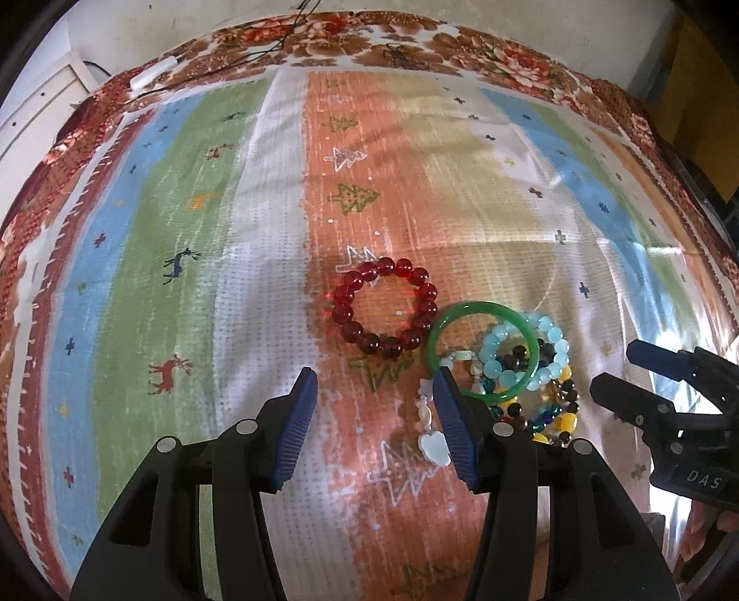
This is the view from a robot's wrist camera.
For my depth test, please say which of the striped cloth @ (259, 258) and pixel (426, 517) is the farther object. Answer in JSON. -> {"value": "striped cloth @ (259, 258)"}
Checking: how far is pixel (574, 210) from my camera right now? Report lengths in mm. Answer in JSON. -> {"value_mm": 250}
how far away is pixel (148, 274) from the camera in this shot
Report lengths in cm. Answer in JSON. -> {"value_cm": 17.2}
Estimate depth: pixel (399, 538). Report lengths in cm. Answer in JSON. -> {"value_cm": 11.8}
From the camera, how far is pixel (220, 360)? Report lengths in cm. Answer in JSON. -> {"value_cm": 15.3}
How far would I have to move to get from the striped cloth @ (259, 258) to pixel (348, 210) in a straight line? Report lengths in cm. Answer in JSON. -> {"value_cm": 8.1}
